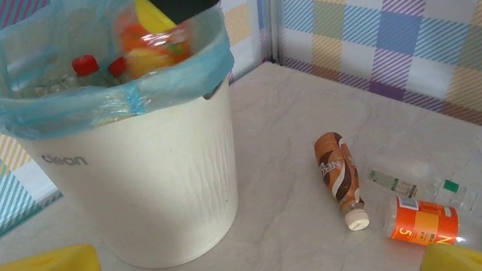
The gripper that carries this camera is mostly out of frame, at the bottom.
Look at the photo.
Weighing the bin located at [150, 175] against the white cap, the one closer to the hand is the bin.
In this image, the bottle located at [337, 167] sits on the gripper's right.
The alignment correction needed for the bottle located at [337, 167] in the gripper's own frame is 0.126 metres to the right and 0.189 metres down.
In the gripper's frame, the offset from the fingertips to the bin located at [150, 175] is 0.110 metres to the left, 0.109 metres down and 0.217 metres forward.
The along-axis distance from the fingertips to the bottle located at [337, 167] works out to 0.366 metres.
